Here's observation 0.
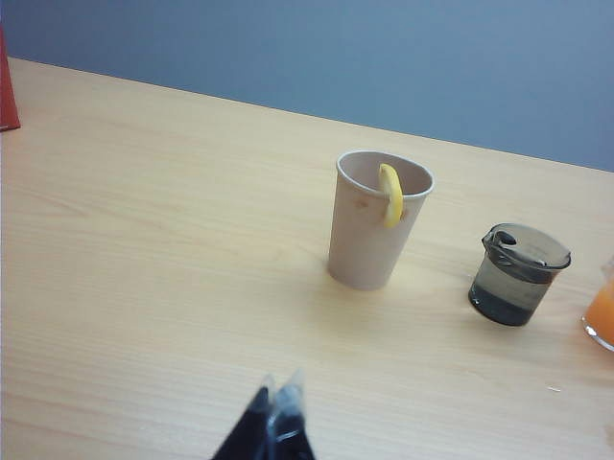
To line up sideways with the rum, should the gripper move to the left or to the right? right
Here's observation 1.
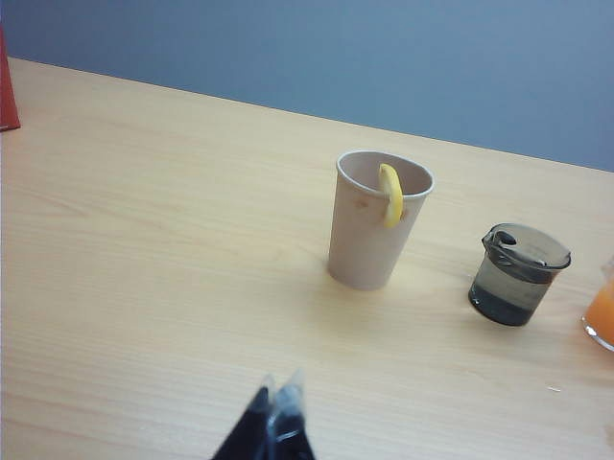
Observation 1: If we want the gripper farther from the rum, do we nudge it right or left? left
